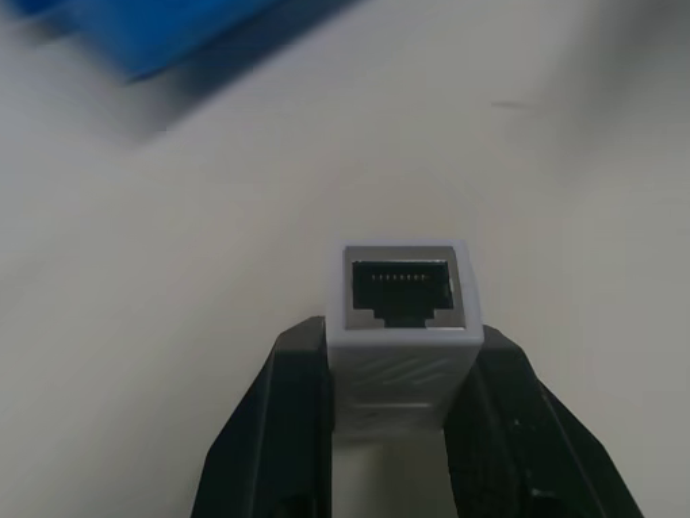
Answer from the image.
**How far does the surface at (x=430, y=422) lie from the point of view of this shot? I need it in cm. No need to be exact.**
9cm

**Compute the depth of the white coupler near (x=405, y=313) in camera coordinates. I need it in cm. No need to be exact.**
7cm

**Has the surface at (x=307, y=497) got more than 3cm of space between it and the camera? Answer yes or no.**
yes

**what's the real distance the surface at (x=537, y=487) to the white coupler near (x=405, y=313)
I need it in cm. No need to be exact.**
3cm

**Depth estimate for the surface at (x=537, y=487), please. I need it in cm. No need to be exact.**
6cm

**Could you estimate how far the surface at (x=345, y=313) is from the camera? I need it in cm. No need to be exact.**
7cm

